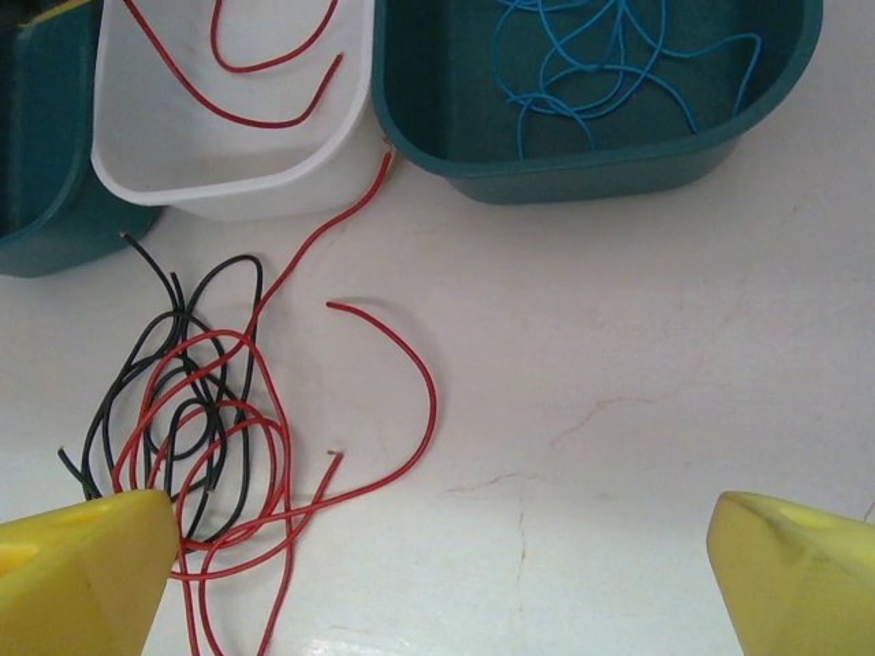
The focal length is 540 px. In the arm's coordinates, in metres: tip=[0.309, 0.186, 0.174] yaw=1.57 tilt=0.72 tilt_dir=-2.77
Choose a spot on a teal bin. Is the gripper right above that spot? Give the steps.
Teal bin: pixel (62, 222)
Where the gripper would land: (547, 467)
Gap right in the image ≈ -0.242 m
Gap up in the image ≈ 0.122 m
Image right, in the arm's axes = (cos(yaw), sin(yaw)) = (cos(1.57), sin(1.57)) = (0.001, 1.000)
Image up, in the arm's axes = (-sin(yaw), cos(yaw)) = (-1.000, 0.001)
Move = gap right * image right + gap up * image up = -0.242 * (0.001, 1.000) + 0.122 * (-1.000, 0.001) = (-0.122, -0.242) m
New position = tip + move = (0.309, 0.186) + (-0.122, -0.242) = (0.187, -0.056) m
Length of the move = sqrt((-0.122)^2 + (-0.242)^2) = 0.271 m
Lined up (within 0.02 m)? 0.271 >= 0.02, so no
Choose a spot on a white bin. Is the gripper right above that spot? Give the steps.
White bin: pixel (166, 151)
Where the gripper would land: (547, 467)
Gap right in the image ≈ -0.216 m
Gap up in the image ≈ 0.179 m
Image right, in the arm's axes = (cos(yaw), sin(yaw)) = (cos(1.57), sin(1.57)) = (0.001, 1.000)
Image up, in the arm's axes = (-sin(yaw), cos(yaw)) = (-1.000, 0.001)
Move = gap right * image right + gap up * image up = -0.216 * (0.001, 1.000) + 0.179 * (-1.000, 0.001) = (-0.179, -0.216) m
New position = tip + move = (0.309, 0.186) + (-0.179, -0.216) = (0.130, -0.030) m
Length of the move = sqrt((-0.179)^2 + (-0.216)^2) = 0.281 m
Lined up (within 0.02 m)? 0.281 >= 0.02, so no
